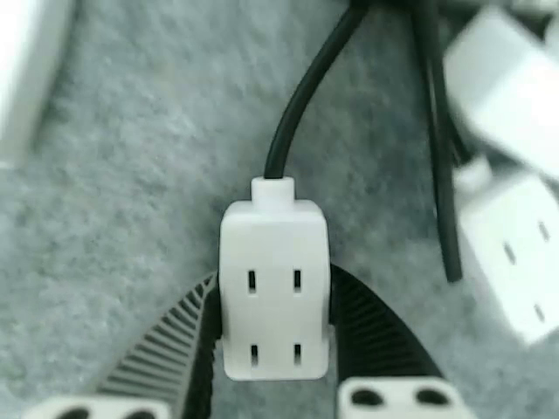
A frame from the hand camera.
the spot at <184, 323> depth from viewpoint (mm) = 94
spatial distance the spot at <184, 323> to the spot at <264, 238> (mm) = 28
sensor-to-spot at <504, 154> distance (mm) = 128
the spot at <234, 294> depth (from camera) (mm) = 106
camera range to the spot at <264, 238> (mm) = 103
measured depth of the spot at <493, 204> (mm) = 113
distance between the spot at <234, 294> and the spot at <493, 204> (mm) = 77
distance from camera to the spot at <67, 113> (mm) = 108
